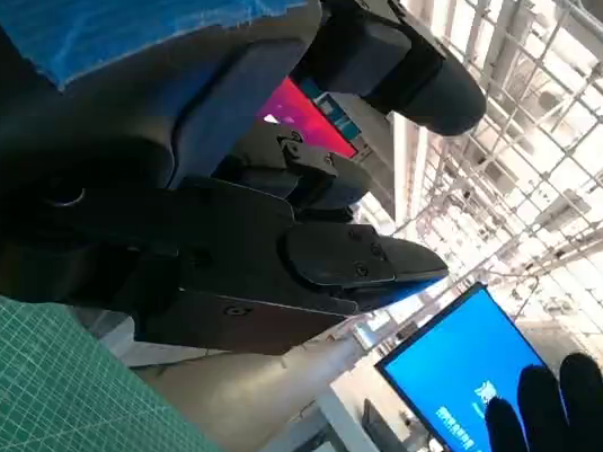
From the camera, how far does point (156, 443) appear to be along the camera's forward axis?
0.408 meters

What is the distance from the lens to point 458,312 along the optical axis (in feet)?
3.521

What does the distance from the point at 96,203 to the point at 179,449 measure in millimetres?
443

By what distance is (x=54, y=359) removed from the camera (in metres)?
0.360

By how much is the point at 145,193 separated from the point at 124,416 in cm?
38.8

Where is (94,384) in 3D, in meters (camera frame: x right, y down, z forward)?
(-0.180, 0.139, 0.384)

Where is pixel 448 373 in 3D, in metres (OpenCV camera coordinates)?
(0.355, 0.358, 1.060)

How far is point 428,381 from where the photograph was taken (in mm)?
1053

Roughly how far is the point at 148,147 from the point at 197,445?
484 millimetres

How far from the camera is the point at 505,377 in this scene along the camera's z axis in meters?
1.076

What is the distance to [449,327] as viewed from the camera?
106.7 cm

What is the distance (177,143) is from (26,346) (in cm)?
34.9

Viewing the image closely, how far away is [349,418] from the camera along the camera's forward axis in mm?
995

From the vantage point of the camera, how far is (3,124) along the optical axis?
50 mm

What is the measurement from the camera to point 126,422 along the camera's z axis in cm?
39.0

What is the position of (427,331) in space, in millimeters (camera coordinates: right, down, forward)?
(305, 256, 1061)

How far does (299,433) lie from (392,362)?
33.7cm
